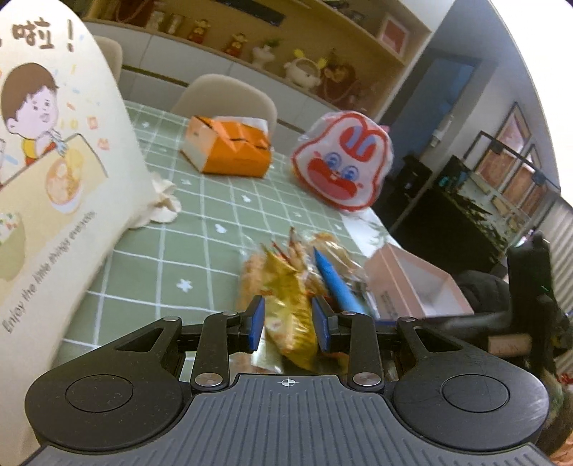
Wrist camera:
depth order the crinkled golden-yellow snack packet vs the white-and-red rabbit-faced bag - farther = the white-and-red rabbit-faced bag
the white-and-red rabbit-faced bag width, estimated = 20.1 cm
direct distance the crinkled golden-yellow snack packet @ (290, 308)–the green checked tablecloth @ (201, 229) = 15.7 cm
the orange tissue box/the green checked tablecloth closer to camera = the green checked tablecloth
